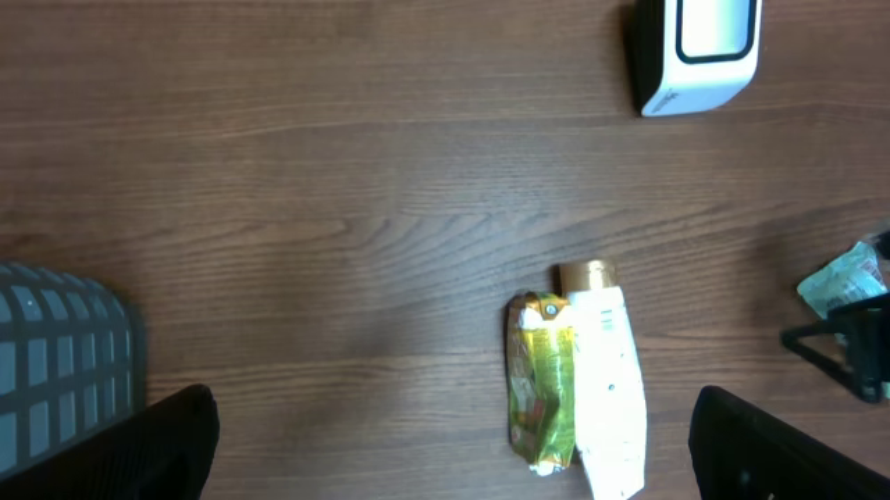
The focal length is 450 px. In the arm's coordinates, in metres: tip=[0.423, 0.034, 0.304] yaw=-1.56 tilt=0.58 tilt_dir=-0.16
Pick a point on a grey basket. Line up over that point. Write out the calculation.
Grey basket: at (73, 335)
Spot straight below the gripper: (406, 328)
Gap right in the picture ≈ -0.213 m
Gap up in the picture ≈ -0.001 m
Picture right, in the arm's axes = (cos(yaw), sin(yaw)) = (cos(-1.56), sin(-1.56)) = (0.011, -1.000)
Picture up, in the arm's axes = (-sin(yaw), cos(yaw)) = (1.000, 0.011)
Move = gap right × picture right + gap up × picture up = -0.213 × (0.011, -1.000) + (-0.001) × (1.000, 0.011) = (-0.003, 0.213) m
New position = tip + move = (0.423, 0.034) + (-0.003, 0.213) = (0.420, 0.247) m
Distance to move = √((-0.003)² + 0.213²) = 0.213 m
Lined up before the move (within 0.02 m)? 0.213 ≥ 0.02, so no
